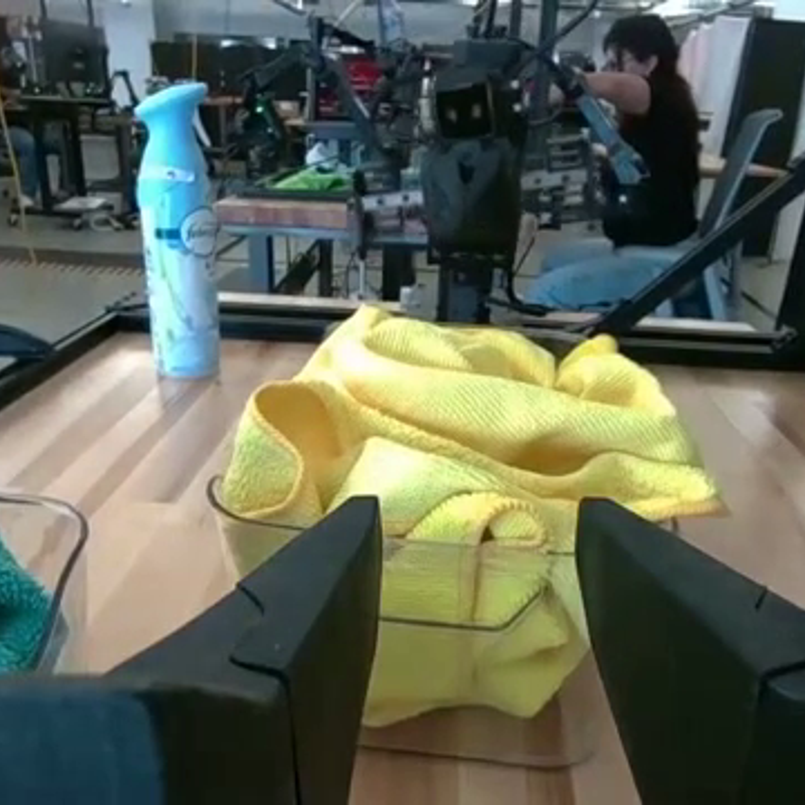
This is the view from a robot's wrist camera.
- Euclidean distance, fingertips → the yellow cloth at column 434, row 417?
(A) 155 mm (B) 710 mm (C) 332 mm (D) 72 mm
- (A) 155 mm
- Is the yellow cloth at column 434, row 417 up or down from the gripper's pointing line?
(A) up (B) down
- (B) down
